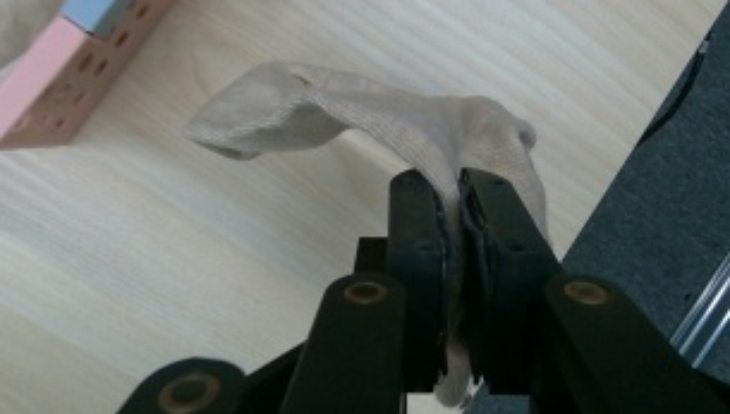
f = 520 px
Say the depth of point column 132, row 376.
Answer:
10.3 in.
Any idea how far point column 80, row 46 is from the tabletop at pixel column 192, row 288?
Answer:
5.1 in.
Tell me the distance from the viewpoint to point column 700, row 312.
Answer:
39.6 in.
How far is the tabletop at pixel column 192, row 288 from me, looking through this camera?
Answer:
10.2 in.
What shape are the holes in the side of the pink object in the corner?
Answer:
They are small, elongated slots with rounded ends.
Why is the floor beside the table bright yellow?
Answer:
The floor isn't bright yellow; it's a dark bluish grey.
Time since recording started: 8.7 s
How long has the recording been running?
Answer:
8.7 seconds
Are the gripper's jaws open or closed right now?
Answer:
The jaws are closed, pinching the fabric between them.
